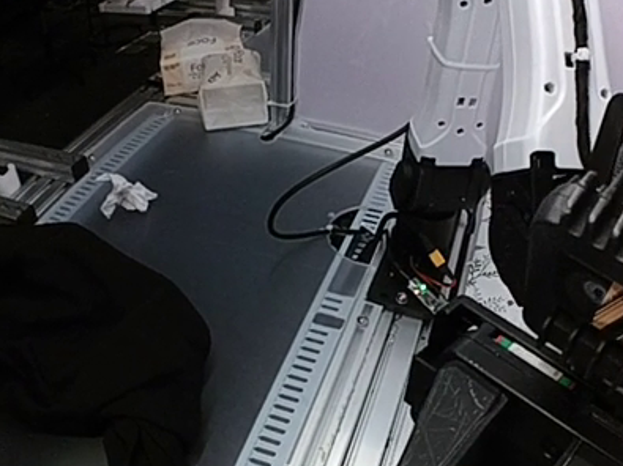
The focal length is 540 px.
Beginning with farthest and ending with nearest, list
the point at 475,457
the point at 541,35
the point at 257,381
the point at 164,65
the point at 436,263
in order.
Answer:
the point at 164,65, the point at 436,263, the point at 257,381, the point at 541,35, the point at 475,457

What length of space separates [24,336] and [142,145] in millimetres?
370

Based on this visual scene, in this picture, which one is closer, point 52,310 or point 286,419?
point 286,419

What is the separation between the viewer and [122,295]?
0.46m

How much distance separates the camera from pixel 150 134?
30.32 inches

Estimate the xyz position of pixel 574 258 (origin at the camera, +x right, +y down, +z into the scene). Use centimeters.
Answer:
(5.2, 0.4, 9.7)

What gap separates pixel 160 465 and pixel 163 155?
0.47 meters

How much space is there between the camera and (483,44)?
1.240 ft

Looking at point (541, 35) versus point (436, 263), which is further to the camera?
point (436, 263)

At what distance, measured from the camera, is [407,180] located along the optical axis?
0.49 meters

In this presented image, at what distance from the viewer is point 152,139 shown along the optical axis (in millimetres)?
762

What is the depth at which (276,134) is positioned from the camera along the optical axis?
2.513 ft

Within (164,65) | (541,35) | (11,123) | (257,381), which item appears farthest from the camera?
(11,123)

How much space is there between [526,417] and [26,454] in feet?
1.39

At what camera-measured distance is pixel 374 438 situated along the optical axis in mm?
419

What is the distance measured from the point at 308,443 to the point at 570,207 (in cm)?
37.3

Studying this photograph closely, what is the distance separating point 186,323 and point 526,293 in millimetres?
365

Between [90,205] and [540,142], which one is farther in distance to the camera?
[90,205]

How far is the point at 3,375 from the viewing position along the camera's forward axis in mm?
416

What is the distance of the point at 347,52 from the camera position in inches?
27.81

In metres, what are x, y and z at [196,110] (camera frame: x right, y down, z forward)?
(-0.182, -0.193, 0.823)

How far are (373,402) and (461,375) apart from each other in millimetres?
316

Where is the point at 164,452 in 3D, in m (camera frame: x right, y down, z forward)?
(-0.113, 0.161, 0.369)
